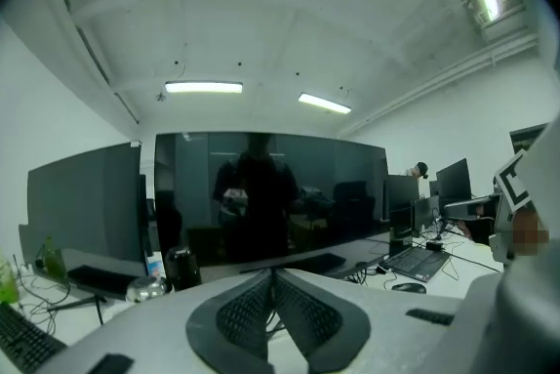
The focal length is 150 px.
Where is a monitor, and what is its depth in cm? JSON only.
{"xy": [238, 198], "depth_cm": 28.1}
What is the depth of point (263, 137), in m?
0.291
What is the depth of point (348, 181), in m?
0.349
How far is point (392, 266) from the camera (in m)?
0.474
